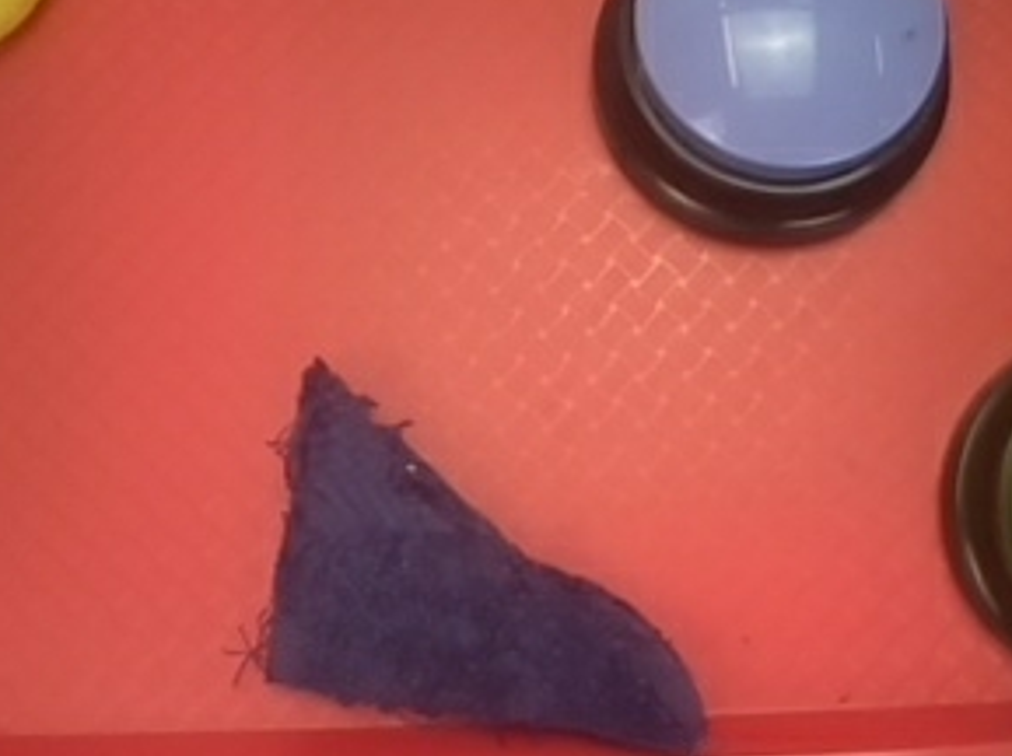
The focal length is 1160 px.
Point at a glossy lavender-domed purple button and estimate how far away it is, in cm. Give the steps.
Location: (789, 36)
Edges: (635, 31), (943, 31)
Apparent size = 943 − 635 = 308 px
Actual size ≈ 7.2 cm
Distance from the camera = focal length × actual size / apparent size = 1160 × 7.2 / 308 = 27.1 cm
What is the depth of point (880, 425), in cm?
28.6
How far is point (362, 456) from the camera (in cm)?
27.3
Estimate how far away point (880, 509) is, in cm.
28.5
